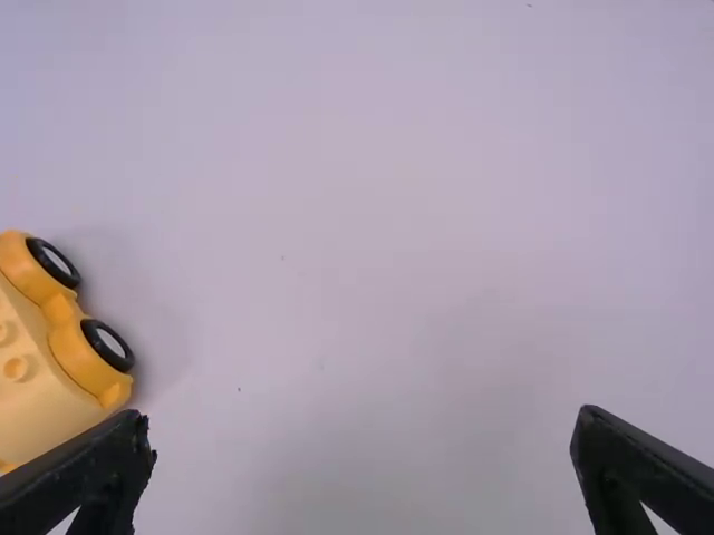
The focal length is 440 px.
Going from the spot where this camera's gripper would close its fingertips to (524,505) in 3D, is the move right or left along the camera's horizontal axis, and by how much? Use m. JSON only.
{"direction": "right", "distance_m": 0.067}

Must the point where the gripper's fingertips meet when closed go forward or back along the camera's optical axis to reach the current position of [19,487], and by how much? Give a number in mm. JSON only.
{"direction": "back", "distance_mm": 32}

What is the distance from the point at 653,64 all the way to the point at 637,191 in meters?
0.088

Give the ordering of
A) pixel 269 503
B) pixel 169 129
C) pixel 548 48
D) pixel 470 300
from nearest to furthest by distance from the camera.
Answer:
pixel 269 503
pixel 470 300
pixel 169 129
pixel 548 48

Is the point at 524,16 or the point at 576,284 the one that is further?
the point at 524,16

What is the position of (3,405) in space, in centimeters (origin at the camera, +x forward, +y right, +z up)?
(14.9, -12.2, -4.6)

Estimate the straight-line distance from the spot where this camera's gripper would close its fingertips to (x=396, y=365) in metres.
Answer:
0.100

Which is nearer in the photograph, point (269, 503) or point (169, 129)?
point (269, 503)

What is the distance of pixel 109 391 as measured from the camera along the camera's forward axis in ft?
0.553

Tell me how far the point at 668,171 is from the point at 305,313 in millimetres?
202

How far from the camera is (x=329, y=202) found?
0.720 ft

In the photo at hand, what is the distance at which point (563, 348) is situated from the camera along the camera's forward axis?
197 millimetres

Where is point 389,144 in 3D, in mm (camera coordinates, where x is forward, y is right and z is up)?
(231, 17, 68)

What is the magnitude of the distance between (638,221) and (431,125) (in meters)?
0.116

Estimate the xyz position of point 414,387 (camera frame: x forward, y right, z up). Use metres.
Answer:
(0.191, 0.024, -0.050)

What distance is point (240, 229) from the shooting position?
21.4 cm

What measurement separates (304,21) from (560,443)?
0.261 metres

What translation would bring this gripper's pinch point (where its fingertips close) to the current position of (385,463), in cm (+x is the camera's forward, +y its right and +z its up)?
(8.6, 1.1, -4.4)

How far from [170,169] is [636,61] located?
26.9cm

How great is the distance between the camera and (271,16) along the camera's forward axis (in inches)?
10.21

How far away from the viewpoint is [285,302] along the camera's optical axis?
0.664ft

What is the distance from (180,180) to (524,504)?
0.715 ft

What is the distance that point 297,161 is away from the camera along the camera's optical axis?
0.227 metres

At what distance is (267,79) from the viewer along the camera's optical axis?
24.4 cm

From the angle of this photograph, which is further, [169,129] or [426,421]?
[169,129]

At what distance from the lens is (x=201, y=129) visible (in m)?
0.233

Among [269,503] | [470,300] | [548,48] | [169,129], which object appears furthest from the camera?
[548,48]
